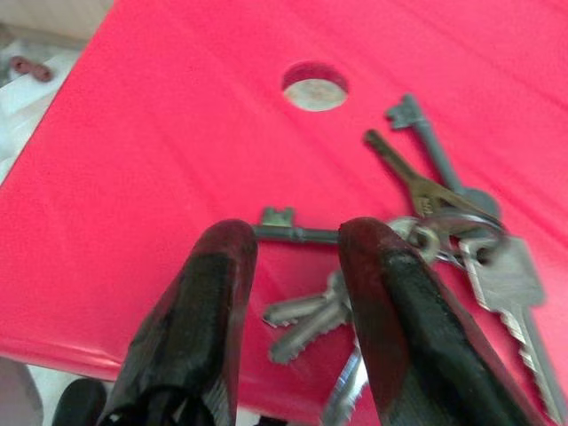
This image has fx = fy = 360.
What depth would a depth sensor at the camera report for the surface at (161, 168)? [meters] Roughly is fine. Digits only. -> 0.14
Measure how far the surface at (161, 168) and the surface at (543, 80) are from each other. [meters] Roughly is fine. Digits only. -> 0.16
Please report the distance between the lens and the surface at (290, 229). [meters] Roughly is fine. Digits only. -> 0.13
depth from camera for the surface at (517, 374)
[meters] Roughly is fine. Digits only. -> 0.10
